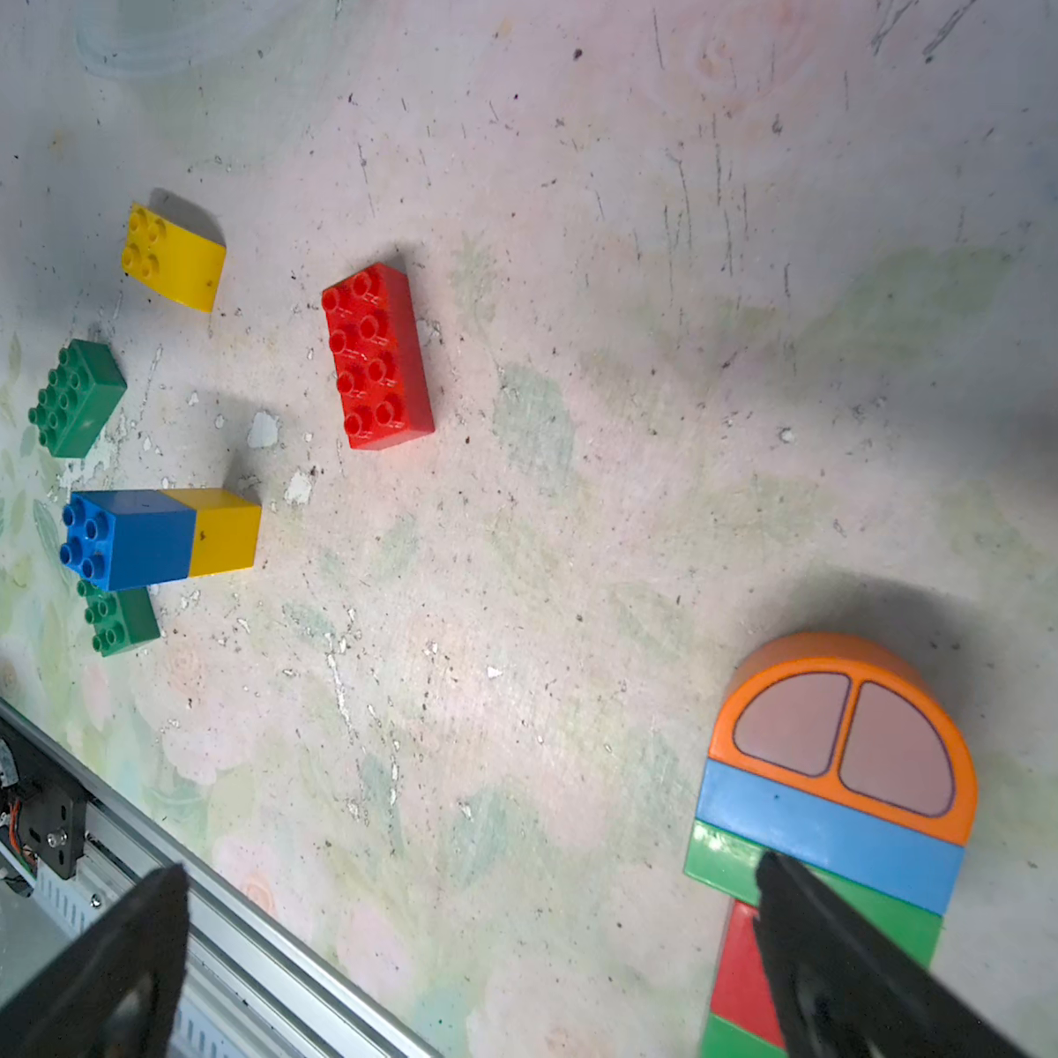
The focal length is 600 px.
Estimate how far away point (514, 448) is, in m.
0.24
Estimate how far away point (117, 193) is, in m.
0.34
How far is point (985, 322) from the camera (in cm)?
16.6
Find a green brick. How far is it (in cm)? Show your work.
Location: (82, 391)
Edge pixels: (49, 450), (106, 346)
Apparent size = sqrt((106 - 49)^2 + (450 - 346)^2) = 119 px
Real size ≈ 7.2 cm
Depth = focal length * real size / apparent size = 600 * 7.2 / 119 = 36.3 cm
